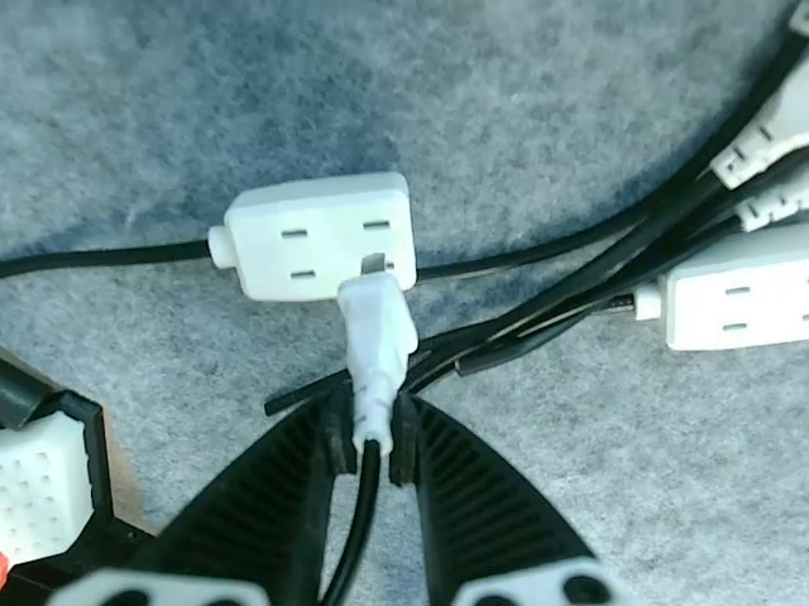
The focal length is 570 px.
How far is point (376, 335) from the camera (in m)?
0.13
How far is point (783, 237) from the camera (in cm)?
16.1
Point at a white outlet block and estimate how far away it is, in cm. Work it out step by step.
Pixel: (311, 234)
Edges: (210, 251), (411, 229)
Size in the image = √((411 - 210)² + (251 - 229)²) = 202 px
Physical size ≈ 5.8 cm
Distance = focal length · physical size / size in the image = 570 · 5.8 / 202 = 16.4 cm
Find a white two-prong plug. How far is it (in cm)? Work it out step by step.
Pixel: (381, 332)
Edges: (372, 273), (391, 446)
Size in the image = √((391 - 372)² + (446 - 273)²) = 174 px
Physical size ≈ 4.1 cm
Distance = focal length · physical size / size in the image = 570 · 4.1 / 174 = 13.4 cm
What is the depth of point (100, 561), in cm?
23.8
